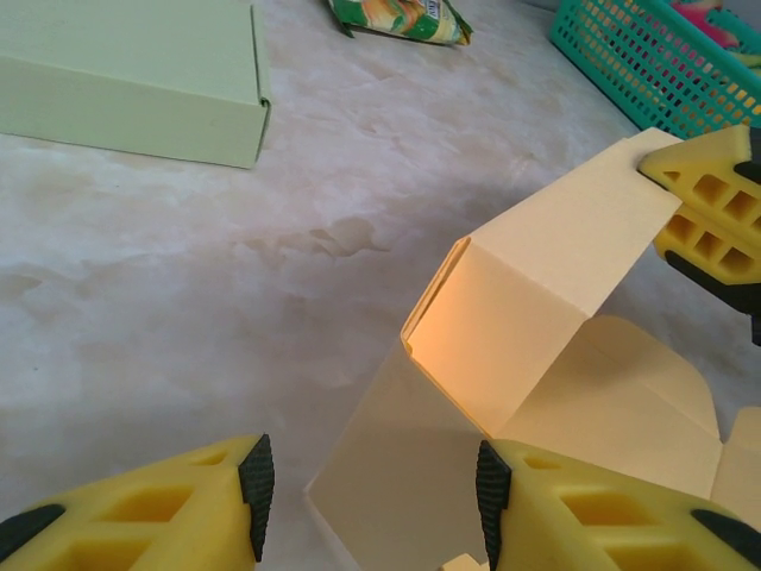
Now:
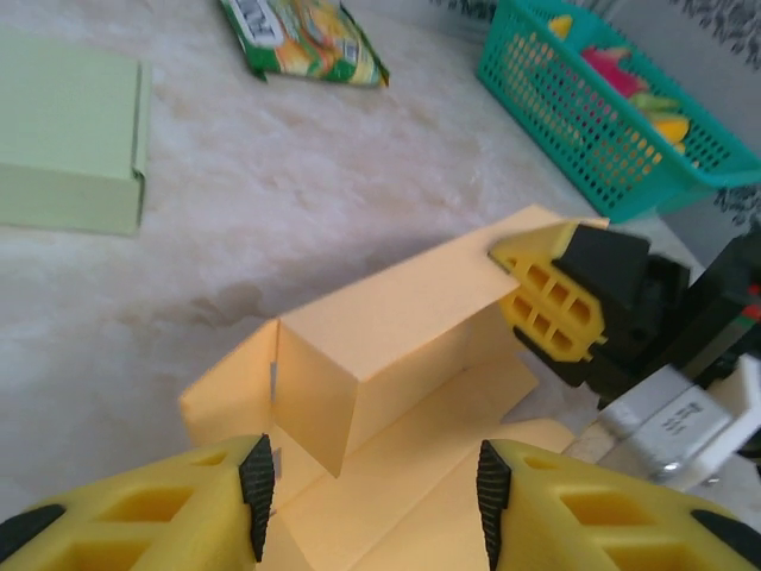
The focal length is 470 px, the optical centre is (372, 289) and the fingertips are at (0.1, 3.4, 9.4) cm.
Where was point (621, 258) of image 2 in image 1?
out of view
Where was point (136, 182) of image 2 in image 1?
[264, 109]
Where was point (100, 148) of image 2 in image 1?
[229, 77]
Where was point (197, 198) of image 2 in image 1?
[305, 139]
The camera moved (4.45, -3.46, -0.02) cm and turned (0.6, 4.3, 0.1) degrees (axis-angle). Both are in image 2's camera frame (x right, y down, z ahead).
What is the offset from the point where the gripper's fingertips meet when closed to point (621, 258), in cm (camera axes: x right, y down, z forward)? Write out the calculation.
Match in image 1: out of view, so can't triangulate
Depth ≈ 20.0 cm
Right of the camera = (x - centre x) × depth / focal length = (621 - 372) × 20.0 / 470 = 10.6 cm
Down from the camera = (y - centre y) × depth / focal length = (258 - 289) × 20.0 / 470 = -1.3 cm
From the fingertips = (right, down, depth) - fingertips = (10.6, -1.3, 20.0) - (0.1, 3.4, 9.4) = (10.5, -4.7, 10.6) cm
Between the fingers? no
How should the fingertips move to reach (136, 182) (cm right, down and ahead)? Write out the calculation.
Match in image 1: (264, 109)
Lens distortion: small
Without the rotation = (264, 109) rotated by (-0.6, -4.3, -0.1) degrees = (226, 111)
Shift in x = 226 - 136 = 90 px
Pixels from centre = 226 - 372 = -146 px
Depth = (focal length × move right - pixels from centre × move ahead) / shift = (470 × 4.45 - (-146) × (-0.02)) / 90 = (2091.5 - 2.92) / 90 = 2088.58 / 90 = 23.2 cm
Right of the camera ≈ -11.8 cm
Down from the camera ≈ -5.3 cm
From the fingertips = (right, down, depth) - fingertips = (-11.8, -5.3, 23.2) - (0.1, 3.4, 9.4) = (-11.9, -8.7, 13.8) cm
Between the fingers? no
